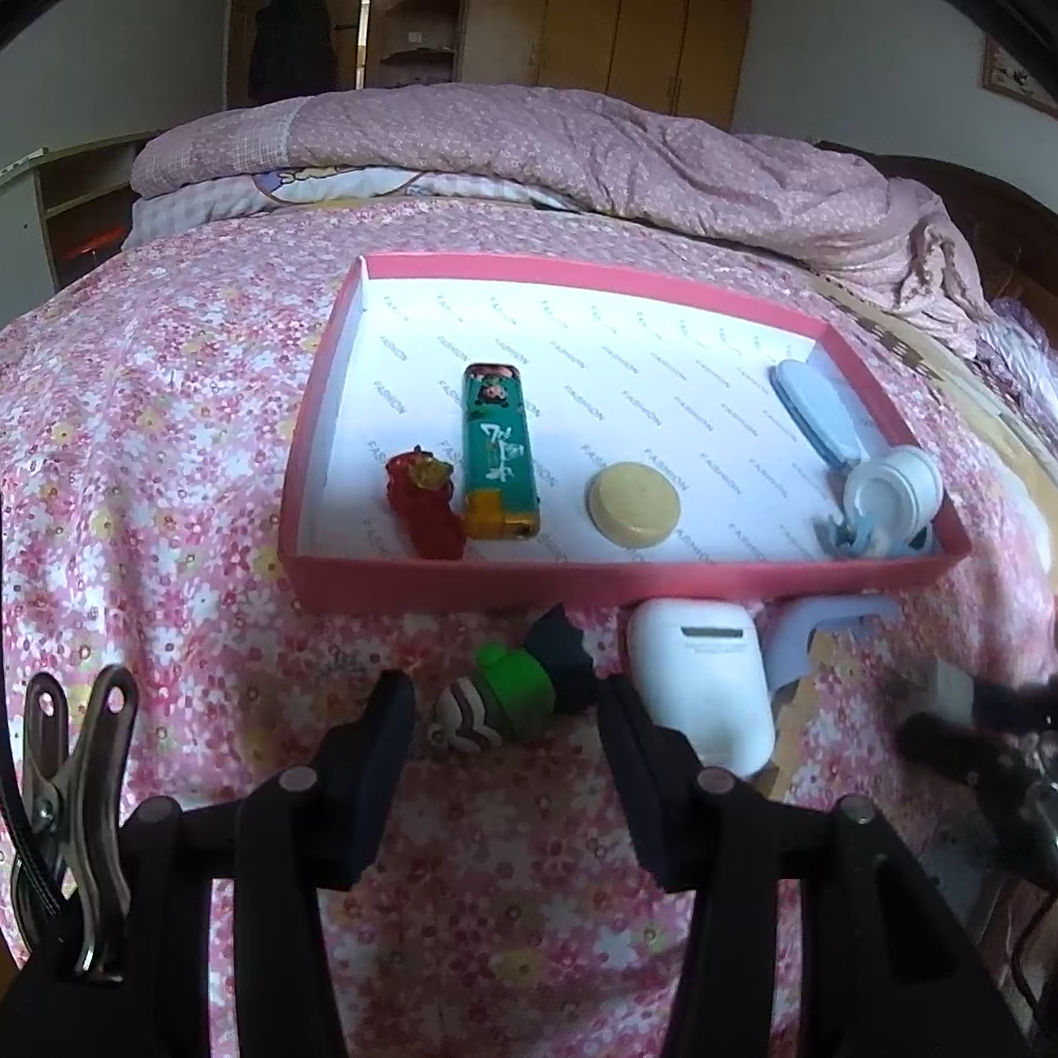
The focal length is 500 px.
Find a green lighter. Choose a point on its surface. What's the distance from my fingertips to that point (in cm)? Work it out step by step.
Where the fingertips would meet: at (501, 687), depth ≈ 13.1 cm
Green lighter: at (498, 447), depth ≈ 16.6 cm
Ahead = object depth - fingertip depth = 16.6 - 13.1 = 3.5 cm
Right of the fingertips ≈ -0.1 cm
Down from the fingertips ≈ -7.2 cm
Distance = √(ahead² + right² + down²) = √(3.5² + (-0.1)² + (-7.2)²) = 8.0 cm
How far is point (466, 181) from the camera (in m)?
0.593
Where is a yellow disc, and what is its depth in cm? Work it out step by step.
Position in the image: (633, 504)
Edge pixels: (598, 470), (667, 539)
Span in pixels = √((667 - 598)² + (539 - 470)²) = 98 px
Actual span ≈ 3.3 cm
Depth = focal length × actual span / span in pixels = 500 × 3.3 / 98 = 16.8 cm
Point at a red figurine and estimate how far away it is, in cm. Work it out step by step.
Position in the image: (425, 504)
Edge pixels: (393, 512), (451, 500)
Span in pixels = √((451 - 393)² + (512 - 500)²) = 59 px
Actual span ≈ 1.8 cm
Depth = focal length × actual span / span in pixels = 500 × 1.8 / 59 = 15.3 cm
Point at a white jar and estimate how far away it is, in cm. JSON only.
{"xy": [893, 492], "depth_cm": 16.2}
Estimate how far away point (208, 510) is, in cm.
15.6
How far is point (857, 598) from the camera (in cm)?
14.9
